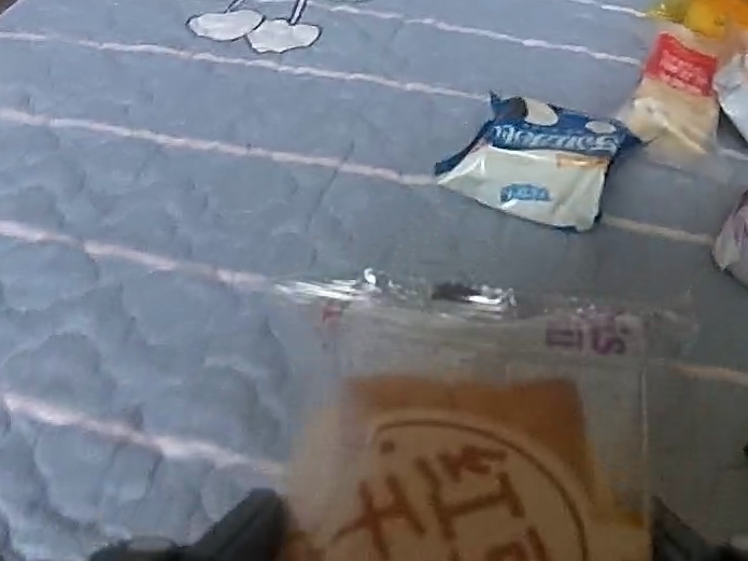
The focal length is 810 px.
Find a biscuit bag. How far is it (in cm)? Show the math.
Position in the image: (467, 485)
Edges: (289, 512), (647, 510)
Size in pixels = √((647 - 289)² + (512 - 510)²) = 358 px
True size ≈ 5.6 cm
Distance = focal length · true size / size in pixels = 810 · 5.6 / 358 = 12.7 cm
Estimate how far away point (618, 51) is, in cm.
37.3
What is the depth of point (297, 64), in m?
0.328
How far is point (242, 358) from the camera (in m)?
0.216
